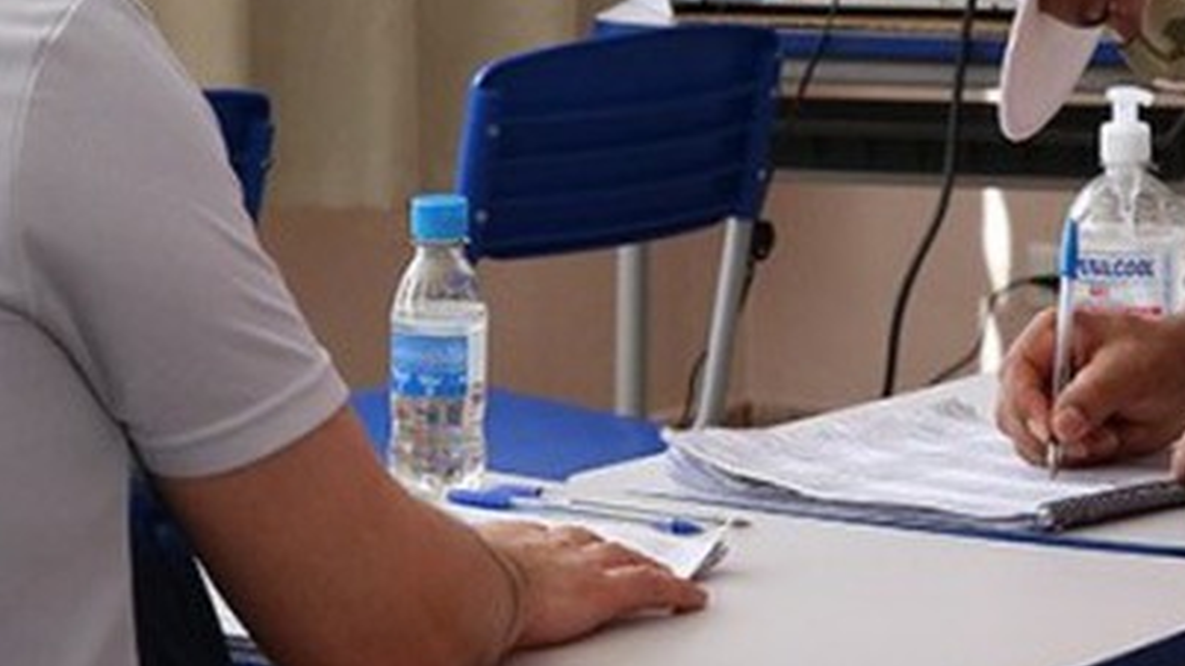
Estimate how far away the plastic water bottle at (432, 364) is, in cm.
499.2
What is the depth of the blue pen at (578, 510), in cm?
449.6
